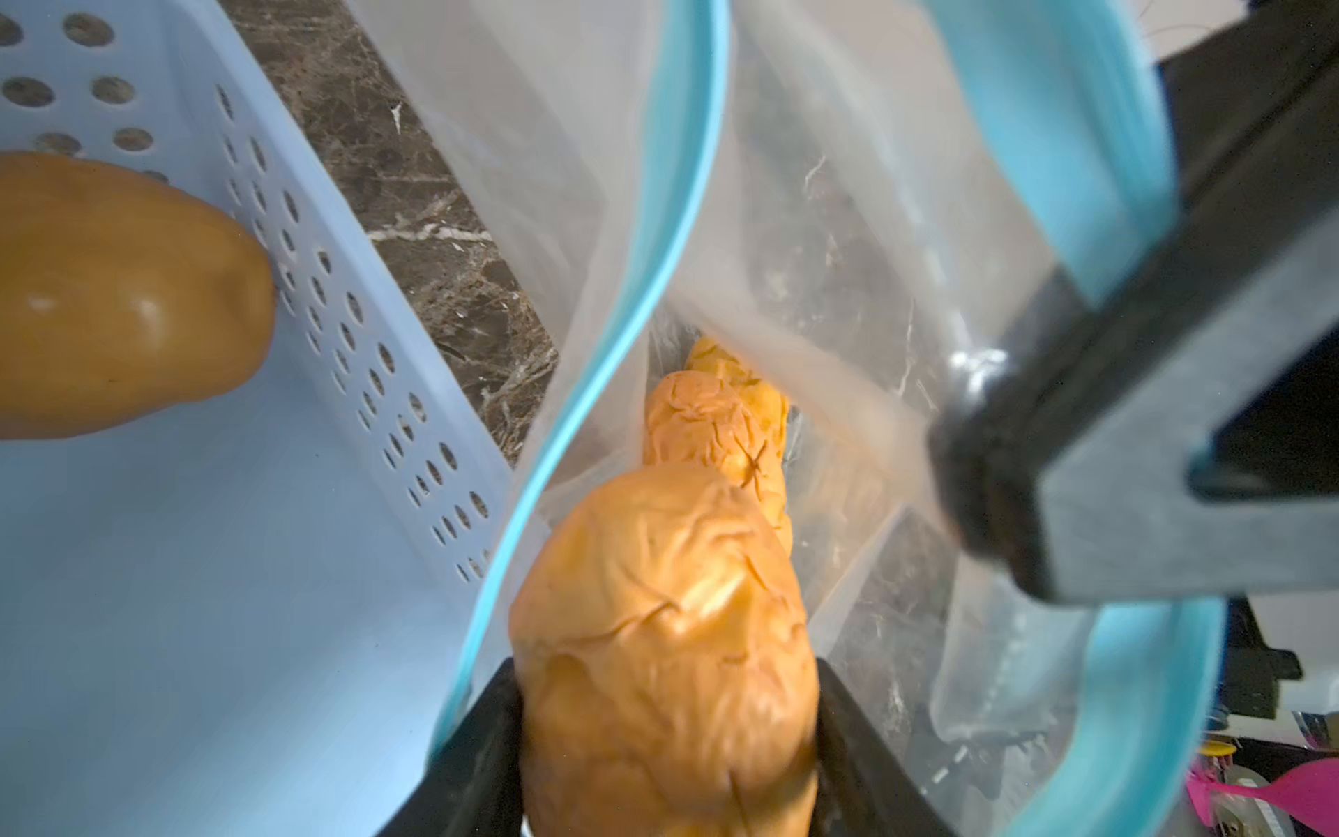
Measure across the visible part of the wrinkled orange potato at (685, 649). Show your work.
Physical span ≈ 4.7 cm
Edge pixels: (512, 649), (811, 649)
Span in the image = 811 - 512 = 299 px
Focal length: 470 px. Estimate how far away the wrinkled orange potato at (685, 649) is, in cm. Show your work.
Depth = focal length * physical span / span in the image = 470 * 4.7 / 299 = 7.4 cm
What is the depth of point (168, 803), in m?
0.12
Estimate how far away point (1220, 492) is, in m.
0.04
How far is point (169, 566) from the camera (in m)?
0.14
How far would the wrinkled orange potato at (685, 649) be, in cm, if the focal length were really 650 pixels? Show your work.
Depth = focal length * physical span / span in the image = 650 * 4.7 / 299 = 10.2 cm
